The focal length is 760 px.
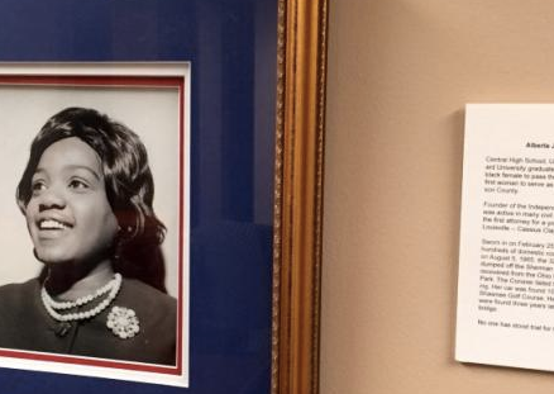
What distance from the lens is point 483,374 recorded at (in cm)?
47

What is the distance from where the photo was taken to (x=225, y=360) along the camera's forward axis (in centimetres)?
48

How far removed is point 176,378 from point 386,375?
136mm

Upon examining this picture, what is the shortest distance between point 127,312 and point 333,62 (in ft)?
0.69

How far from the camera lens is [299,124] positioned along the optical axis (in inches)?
17.8

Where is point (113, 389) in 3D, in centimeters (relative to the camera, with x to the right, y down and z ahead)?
(-11, 13, 50)

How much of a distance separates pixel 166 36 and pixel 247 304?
0.58 ft

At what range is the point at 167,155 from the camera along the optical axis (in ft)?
1.59

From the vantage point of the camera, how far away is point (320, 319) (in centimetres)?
48

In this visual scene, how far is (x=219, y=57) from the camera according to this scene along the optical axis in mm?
468

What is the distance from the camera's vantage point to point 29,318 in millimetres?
521

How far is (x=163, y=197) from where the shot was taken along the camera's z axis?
49 cm

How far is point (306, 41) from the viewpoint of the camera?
45 centimetres

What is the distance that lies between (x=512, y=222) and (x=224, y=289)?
18cm

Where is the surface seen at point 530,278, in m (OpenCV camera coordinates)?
(0.15, 0.05, 0.46)

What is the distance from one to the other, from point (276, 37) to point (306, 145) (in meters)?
0.07

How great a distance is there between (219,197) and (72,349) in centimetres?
15

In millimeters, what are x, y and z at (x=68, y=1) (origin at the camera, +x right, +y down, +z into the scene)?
(-134, -126, 491)
